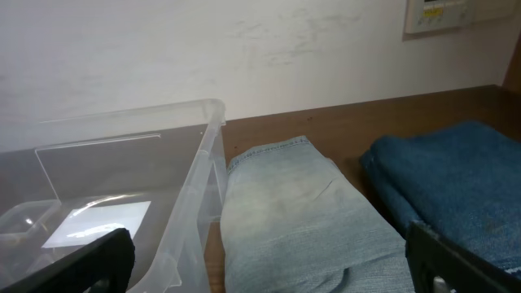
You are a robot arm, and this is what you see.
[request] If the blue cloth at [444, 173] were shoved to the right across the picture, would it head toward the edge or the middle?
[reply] the edge
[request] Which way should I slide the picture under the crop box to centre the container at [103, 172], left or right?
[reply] right
